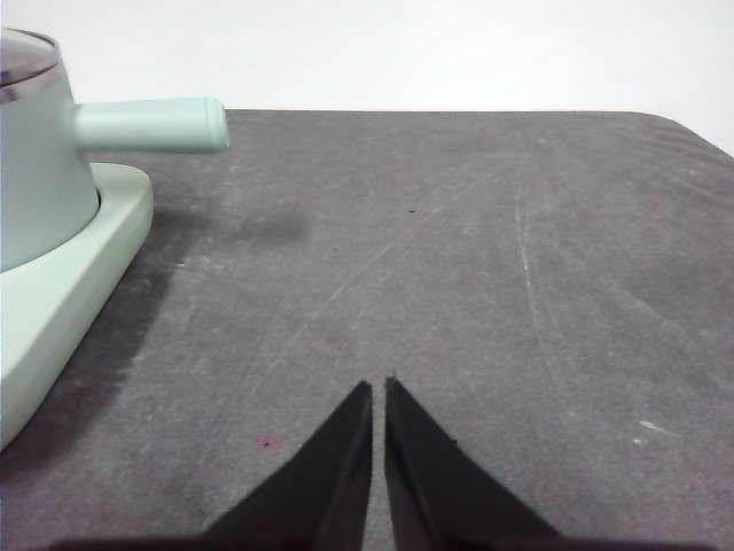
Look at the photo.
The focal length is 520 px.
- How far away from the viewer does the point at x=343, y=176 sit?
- 515 mm.
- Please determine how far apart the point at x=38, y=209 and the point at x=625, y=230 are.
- 417 mm.
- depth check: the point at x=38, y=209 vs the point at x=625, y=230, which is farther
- The point at x=625, y=230.
